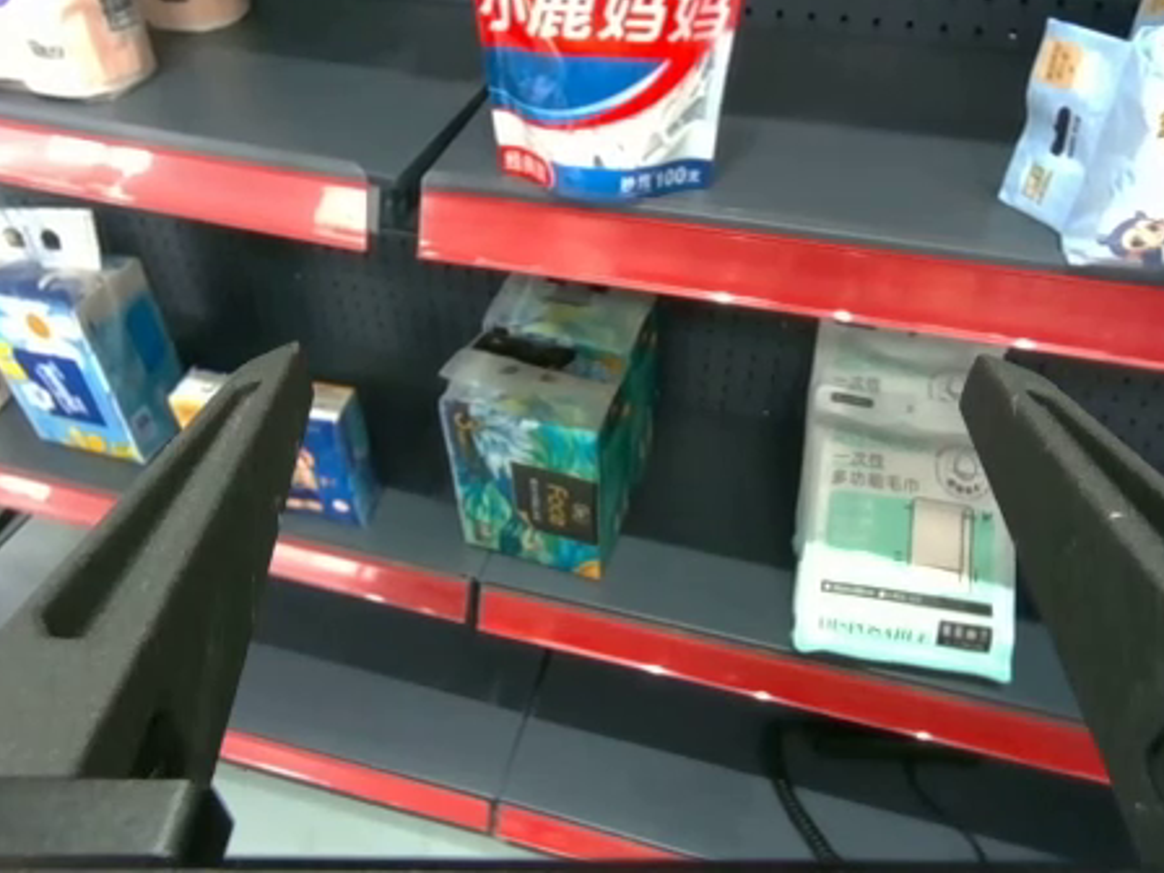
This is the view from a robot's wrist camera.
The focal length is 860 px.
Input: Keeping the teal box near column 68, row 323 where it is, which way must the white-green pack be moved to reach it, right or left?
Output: left
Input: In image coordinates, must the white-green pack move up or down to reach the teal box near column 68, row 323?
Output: up
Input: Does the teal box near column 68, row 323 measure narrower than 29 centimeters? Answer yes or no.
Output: Yes
